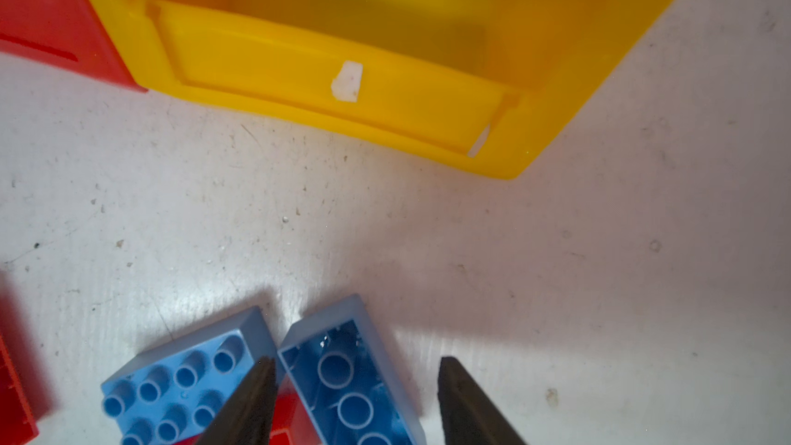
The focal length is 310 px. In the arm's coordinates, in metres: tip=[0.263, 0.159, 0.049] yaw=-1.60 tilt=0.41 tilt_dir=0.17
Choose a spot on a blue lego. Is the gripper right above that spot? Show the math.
Blue lego: at (337, 363)
Going straight down, the gripper lands at: (354, 344)
Gap right in the image ≈ -0.006 m
Gap up in the image ≈ -0.007 m
Image right, in the arm's axes = (cos(yaw), sin(yaw)) = (cos(-1.60), sin(-1.60)) = (-0.029, -1.000)
Image up, in the arm's axes = (-sin(yaw), cos(yaw)) = (1.000, -0.029)
Move = gap right × image right + gap up × image up = -0.006 × (-0.029, -1.000) + (-0.007) × (1.000, -0.029) = (-0.007, 0.006) m
New position = tip + move = (0.263, 0.159) + (-0.007, 0.006) = (0.256, 0.165) m
Distance to move = √((-0.007)² + 0.006²) = 0.009 m
Lined up (within 0.02 m)? 0.009 < 0.02, so yes
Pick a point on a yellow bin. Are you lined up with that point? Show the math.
Yellow bin: at (195, 20)
Going straight down, the gripper lands at: (354, 344)
Gap right in the image ≈ -0.038 m
Gap up in the image ≈ 0.094 m
Image right, in the arm's axes = (cos(yaw), sin(yaw)) = (cos(-1.60), sin(-1.60)) = (-0.029, -1.000)
Image up, in the arm's axes = (-sin(yaw), cos(yaw)) = (1.000, -0.029)
Move = gap right × image right + gap up × image up = -0.038 × (-0.029, -1.000) + 0.094 × (1.000, -0.029) = (0.095, 0.035) m
New position = tip + move = (0.263, 0.159) + (0.095, 0.035) = (0.358, 0.194) m
Distance to move = √(0.095² + 0.035²) = 0.101 m
Lined up (within 0.02 m)? 0.101 ≥ 0.02, so no
